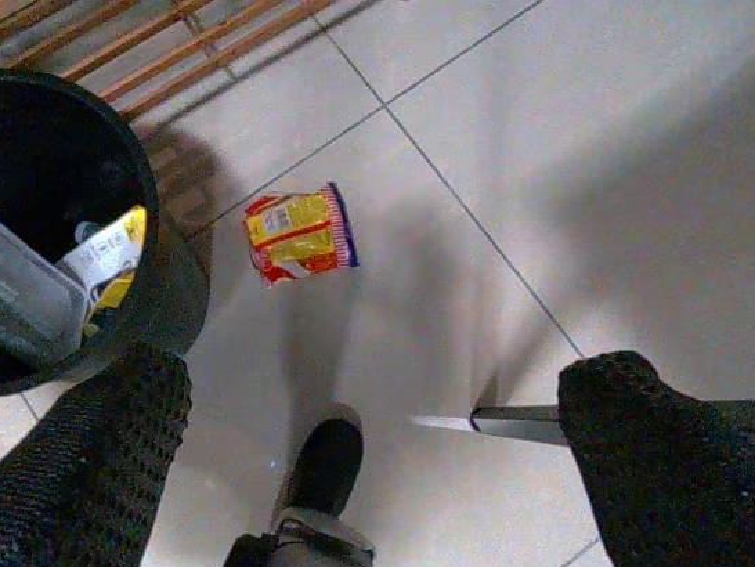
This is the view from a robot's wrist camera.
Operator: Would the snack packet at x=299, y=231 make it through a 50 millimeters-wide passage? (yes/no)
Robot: no
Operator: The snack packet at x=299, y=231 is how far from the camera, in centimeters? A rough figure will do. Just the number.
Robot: 62
